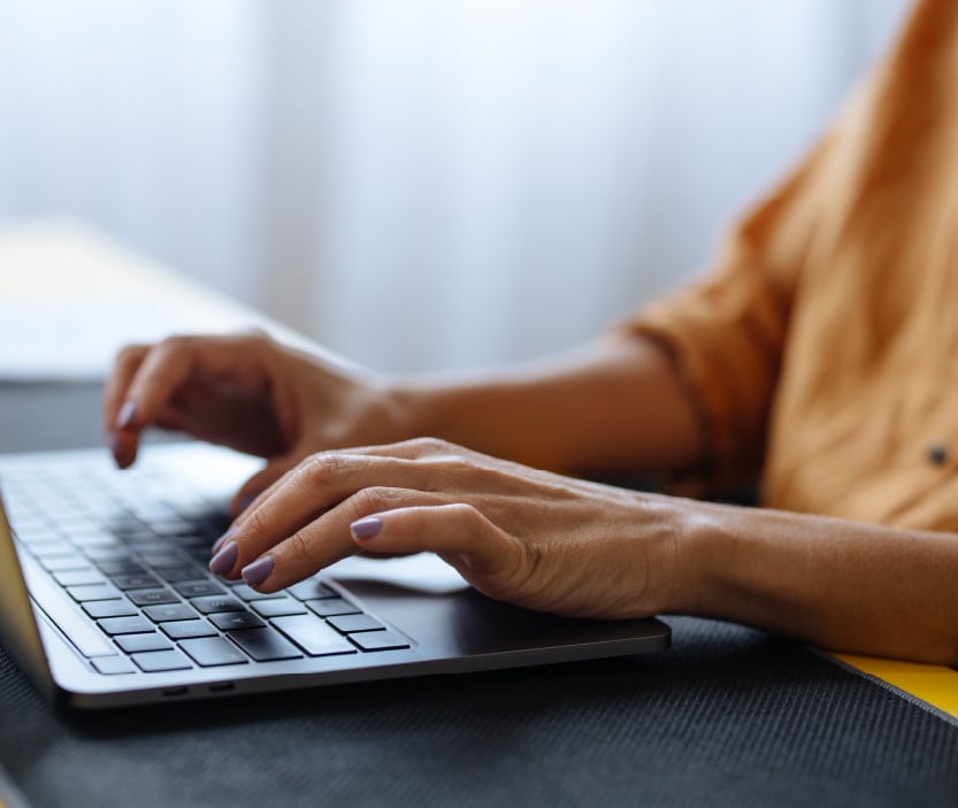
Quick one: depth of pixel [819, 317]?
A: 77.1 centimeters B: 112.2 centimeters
B: 112.2 centimeters
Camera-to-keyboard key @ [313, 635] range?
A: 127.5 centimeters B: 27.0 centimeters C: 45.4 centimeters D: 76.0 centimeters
D: 76.0 centimeters
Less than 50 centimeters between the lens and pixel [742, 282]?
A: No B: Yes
A: No
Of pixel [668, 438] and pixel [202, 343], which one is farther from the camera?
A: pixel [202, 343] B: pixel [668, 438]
B: pixel [668, 438]
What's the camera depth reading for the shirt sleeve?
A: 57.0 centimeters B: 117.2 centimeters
B: 117.2 centimeters
